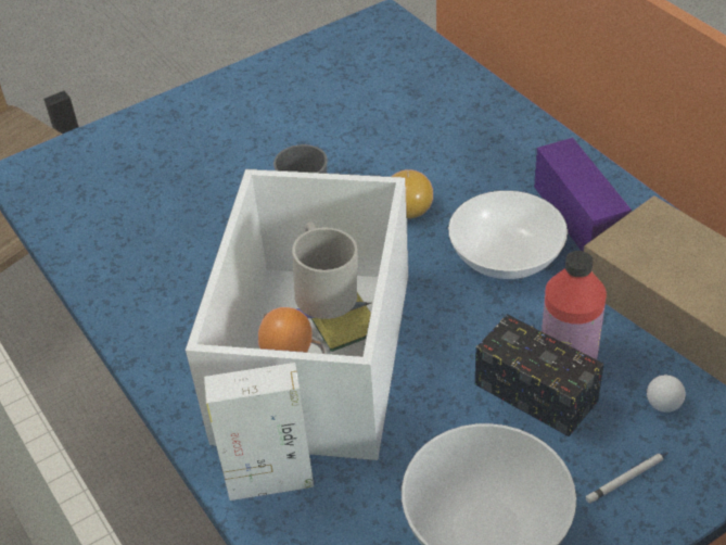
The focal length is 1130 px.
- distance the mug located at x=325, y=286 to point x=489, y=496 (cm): 30
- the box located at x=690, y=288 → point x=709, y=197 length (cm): 35
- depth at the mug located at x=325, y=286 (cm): 127
